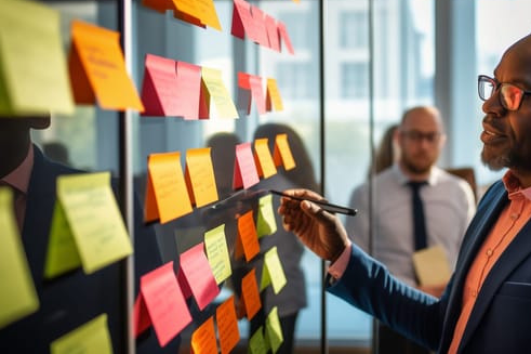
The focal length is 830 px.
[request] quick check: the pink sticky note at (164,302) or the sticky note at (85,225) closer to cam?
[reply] When the pink sticky note at (164,302) and the sticky note at (85,225) are compared by distance to the camera, the closer is the sticky note.
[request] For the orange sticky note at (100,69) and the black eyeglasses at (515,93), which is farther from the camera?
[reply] In terms of distance to the camera, between the orange sticky note at (100,69) and the black eyeglasses at (515,93) the larger belongs to the black eyeglasses.
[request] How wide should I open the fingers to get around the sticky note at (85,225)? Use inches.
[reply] The true width of the sticky note at (85,225) is 3.2 inches.
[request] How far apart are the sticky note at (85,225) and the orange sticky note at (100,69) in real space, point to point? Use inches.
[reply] Taking depth into account, the sticky note at (85,225) and the orange sticky note at (100,69) are 5.1 inches apart.
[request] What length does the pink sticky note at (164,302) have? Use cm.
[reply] Lengthwise, the pink sticky note at (164,302) comes in at around 6.9 centimetres.
